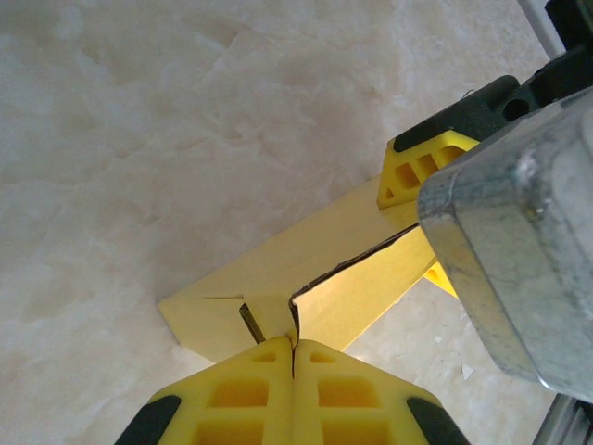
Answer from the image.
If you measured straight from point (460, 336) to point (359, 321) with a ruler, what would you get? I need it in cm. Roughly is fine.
25 cm
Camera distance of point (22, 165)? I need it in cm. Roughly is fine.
20 cm
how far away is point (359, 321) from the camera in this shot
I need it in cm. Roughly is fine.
12 cm
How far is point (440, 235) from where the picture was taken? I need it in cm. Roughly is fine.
6 cm
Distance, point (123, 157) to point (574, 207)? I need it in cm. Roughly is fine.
23 cm
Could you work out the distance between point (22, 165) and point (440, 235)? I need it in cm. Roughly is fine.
23 cm
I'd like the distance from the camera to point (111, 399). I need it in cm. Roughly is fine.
20 cm
